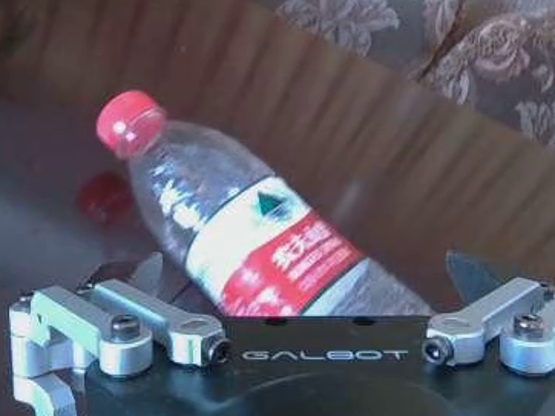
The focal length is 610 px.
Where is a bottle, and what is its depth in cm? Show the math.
Position in the image: (216, 208)
Opposite edges: (201, 287), (287, 188)
Apparent size = √((287 - 201)² + (287 - 188)²) = 131 px
Real size ≈ 5.8 cm
Distance from the camera = focal length · real size / apparent size = 610 · 5.8 / 131 = 27.0 cm
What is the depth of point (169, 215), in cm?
27.4
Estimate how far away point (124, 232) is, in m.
0.304
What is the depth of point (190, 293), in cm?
28.7
